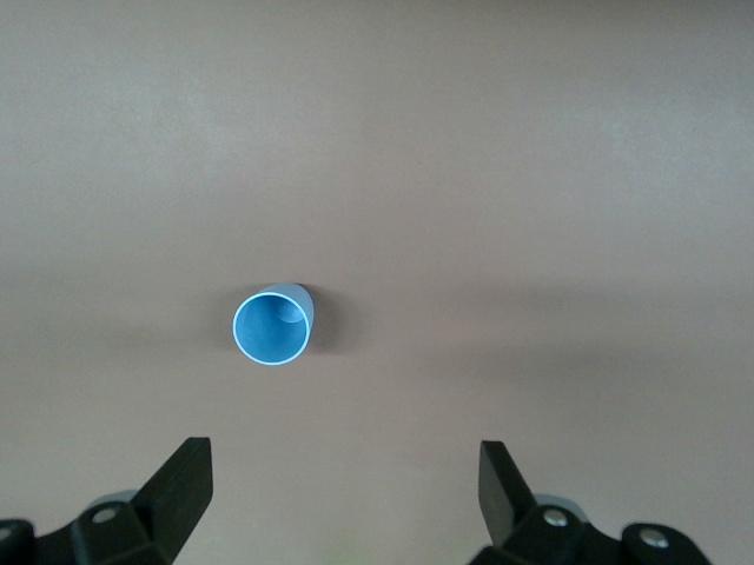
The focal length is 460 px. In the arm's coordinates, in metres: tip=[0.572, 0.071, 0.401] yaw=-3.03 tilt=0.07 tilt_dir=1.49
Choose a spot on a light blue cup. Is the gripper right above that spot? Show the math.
Light blue cup: at (273, 323)
Going straight down, the gripper lands at: (371, 274)
Offset right in the image ≈ -0.118 m
Offset up in the image ≈ -0.054 m
Image right, in the arm's axes = (cos(yaw), sin(yaw)) = (cos(-3.03), sin(-3.03)) = (-0.994, -0.111)
Image up, in the arm's axes = (-sin(yaw), cos(yaw)) = (0.111, -0.994)
Move = offset right * image right + offset up * image up = -0.118 * (-0.994, -0.111) + (-0.054) * (0.111, -0.994) = (0.111, 0.067) m
Target = tip + move = (0.572, 0.071) + (0.111, 0.067) = (0.683, 0.138) m
Length of the move = sqrt(0.111^2 + 0.067^2) = 0.130 m
Lined up (within 0.02 m)? 0.130 >= 0.02, so no
